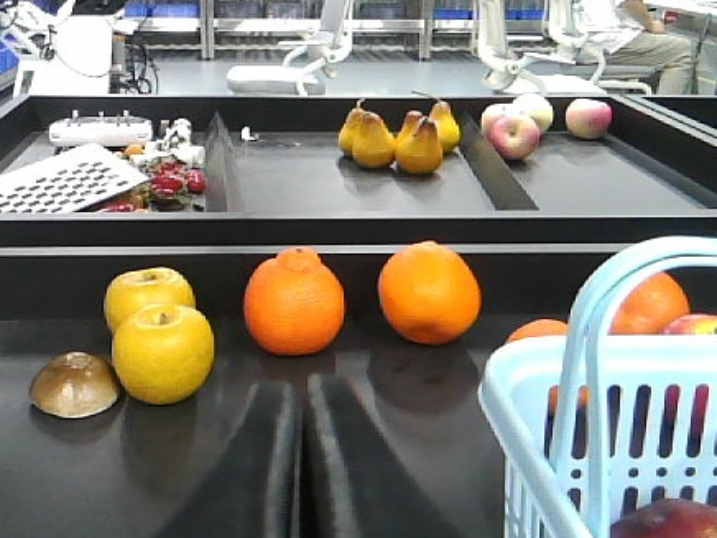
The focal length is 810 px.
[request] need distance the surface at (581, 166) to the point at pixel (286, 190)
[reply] 50.8 cm
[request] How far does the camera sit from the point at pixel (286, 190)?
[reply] 120.6 cm
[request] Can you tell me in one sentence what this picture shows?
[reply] Your gripper's dark jaws reach toward a black display of fruit, with a light blue basket on the right and white chairs in the room behind.
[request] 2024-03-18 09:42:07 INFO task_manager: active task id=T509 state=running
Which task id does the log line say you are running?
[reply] T509
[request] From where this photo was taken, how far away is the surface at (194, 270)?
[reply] 78.4 cm
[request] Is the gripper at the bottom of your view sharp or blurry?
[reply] Blurry
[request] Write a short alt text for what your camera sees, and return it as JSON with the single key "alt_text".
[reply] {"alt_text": "Yellow and orange fruit on a dark surface beside a light blue plastic basket, with more fruit in black trays behind."}
